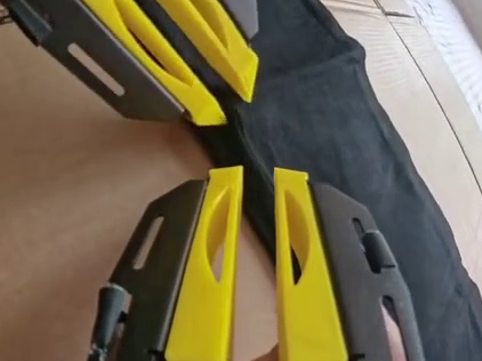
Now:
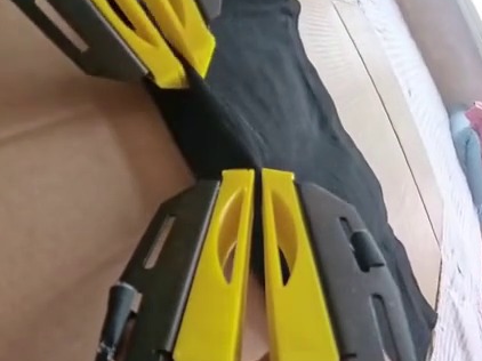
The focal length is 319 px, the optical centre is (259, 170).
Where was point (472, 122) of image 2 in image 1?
out of view
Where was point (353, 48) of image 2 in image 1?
[418, 73]
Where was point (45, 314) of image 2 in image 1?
out of view
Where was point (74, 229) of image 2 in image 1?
hidden
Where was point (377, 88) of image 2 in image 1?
[445, 112]
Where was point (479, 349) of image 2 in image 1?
out of view
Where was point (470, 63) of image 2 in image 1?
out of view
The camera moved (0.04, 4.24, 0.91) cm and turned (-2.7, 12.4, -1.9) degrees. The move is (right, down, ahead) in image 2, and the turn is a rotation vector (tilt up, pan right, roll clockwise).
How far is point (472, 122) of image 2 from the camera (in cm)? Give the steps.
Same point in image 1: out of view, so can't triangulate
Depth by eye ≈ 193.9 cm
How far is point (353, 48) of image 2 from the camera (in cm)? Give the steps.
Same point in image 1: (418, 73)
Lens distortion: too large to triangulate
Depth by eye ≈ 71.0 cm
